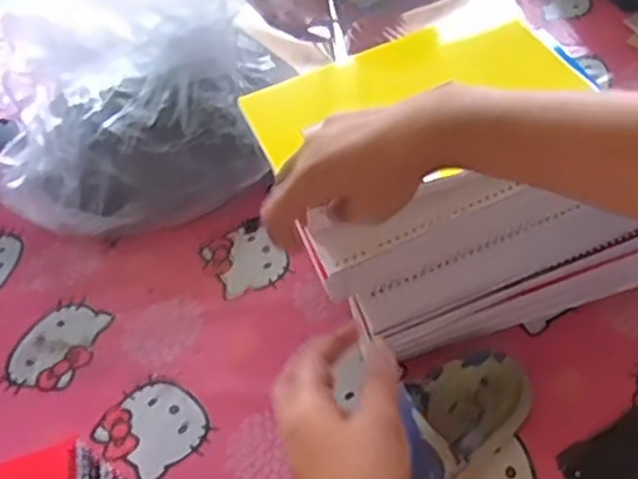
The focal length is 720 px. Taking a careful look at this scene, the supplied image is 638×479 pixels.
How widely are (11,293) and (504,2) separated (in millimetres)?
634

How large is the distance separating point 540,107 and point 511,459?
289mm

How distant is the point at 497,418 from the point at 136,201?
1.356 feet

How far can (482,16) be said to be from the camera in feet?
2.88

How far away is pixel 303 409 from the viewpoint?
0.38 meters

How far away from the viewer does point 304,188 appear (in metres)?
0.43

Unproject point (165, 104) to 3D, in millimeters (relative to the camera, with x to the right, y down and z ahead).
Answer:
(-138, -127, 702)

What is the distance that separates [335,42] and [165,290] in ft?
1.27

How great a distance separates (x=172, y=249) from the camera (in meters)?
0.73

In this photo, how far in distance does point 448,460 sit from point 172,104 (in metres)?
0.41

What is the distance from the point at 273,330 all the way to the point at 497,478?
0.23 metres

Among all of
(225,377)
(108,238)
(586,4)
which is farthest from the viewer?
(586,4)

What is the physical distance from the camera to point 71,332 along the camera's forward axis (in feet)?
2.28

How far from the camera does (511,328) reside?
595mm

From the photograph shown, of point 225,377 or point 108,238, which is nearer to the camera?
point 225,377

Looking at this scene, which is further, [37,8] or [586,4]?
[586,4]

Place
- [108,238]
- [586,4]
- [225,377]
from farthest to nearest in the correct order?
1. [586,4]
2. [108,238]
3. [225,377]

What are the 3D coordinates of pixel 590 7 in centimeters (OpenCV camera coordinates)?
(34.1, -29.3, 84.6)

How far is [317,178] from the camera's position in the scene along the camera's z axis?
42.8 centimetres

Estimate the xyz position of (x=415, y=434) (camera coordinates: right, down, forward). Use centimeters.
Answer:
(6.8, 13.2, 49.8)

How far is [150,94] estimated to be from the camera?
70.5cm

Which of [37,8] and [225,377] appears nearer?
[225,377]

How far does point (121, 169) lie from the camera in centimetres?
74.4
